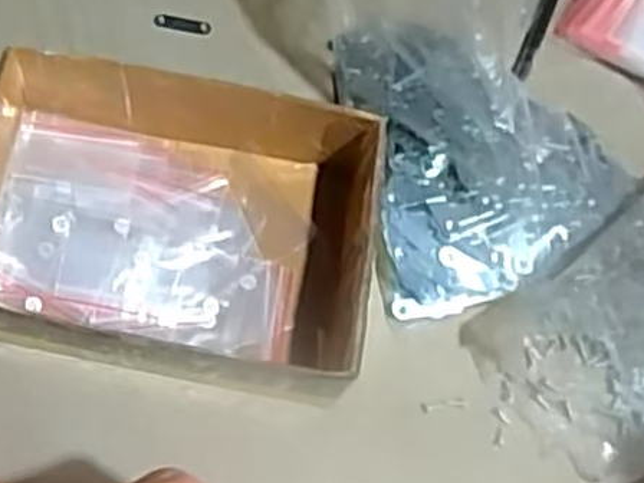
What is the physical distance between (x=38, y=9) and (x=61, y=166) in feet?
0.487

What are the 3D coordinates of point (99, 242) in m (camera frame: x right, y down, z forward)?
(-0.142, 0.001, 0.555)

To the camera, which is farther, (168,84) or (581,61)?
(581,61)

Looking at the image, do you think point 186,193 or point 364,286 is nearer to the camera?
point 364,286

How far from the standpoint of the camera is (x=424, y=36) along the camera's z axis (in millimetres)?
665

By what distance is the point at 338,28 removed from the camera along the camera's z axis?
2.247 ft

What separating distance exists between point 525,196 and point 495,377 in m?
0.118

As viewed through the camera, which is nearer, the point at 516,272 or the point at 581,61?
the point at 516,272

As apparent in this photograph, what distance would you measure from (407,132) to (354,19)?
12.2 centimetres

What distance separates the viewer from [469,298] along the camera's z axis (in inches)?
23.72

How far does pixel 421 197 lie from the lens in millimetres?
604

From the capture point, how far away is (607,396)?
1.972ft

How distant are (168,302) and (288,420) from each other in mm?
104

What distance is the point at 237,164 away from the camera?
0.623 m

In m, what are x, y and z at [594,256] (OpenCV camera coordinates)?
(0.170, 0.009, 0.614)

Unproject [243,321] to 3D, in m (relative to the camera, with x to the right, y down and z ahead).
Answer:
(-0.051, 0.051, 0.573)

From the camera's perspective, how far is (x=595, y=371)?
1.991ft

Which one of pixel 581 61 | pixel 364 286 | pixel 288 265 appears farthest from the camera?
pixel 581 61

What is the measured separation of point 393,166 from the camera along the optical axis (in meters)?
0.612

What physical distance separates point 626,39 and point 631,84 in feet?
0.110

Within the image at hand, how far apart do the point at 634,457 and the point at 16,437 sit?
0.371 meters

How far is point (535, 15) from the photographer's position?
714 millimetres

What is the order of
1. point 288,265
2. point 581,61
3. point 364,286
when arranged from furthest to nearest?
point 581,61 > point 288,265 > point 364,286
